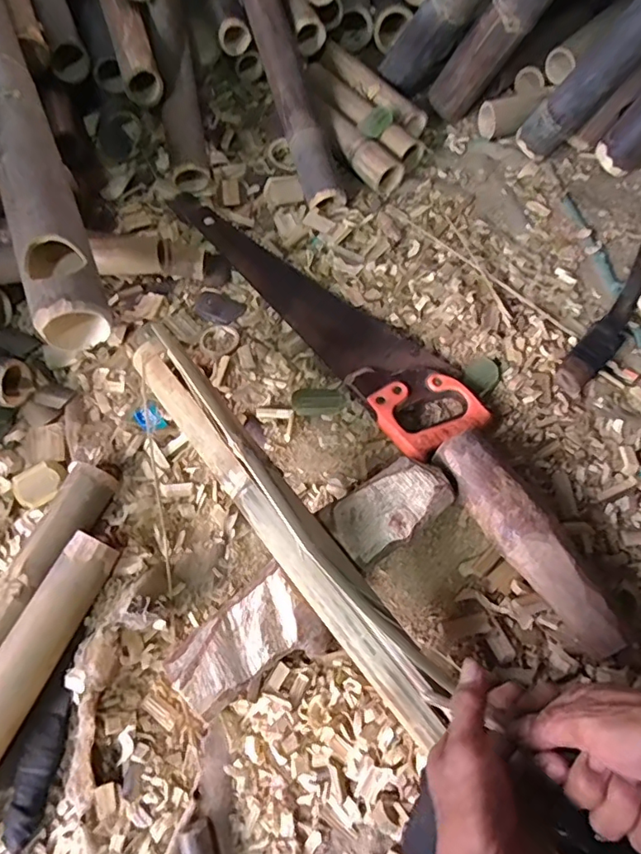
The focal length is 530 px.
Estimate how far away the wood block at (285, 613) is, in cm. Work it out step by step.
Edge pixels: (190, 706), (440, 469)
Physical size ≈ 35.3 cm
Size in pixels = √((440 - 190)² + (706 - 469)²) = 344 px
Distance = focal length × physical size / size in pixels = 530 × 35.3 / 344 = 54.4 cm
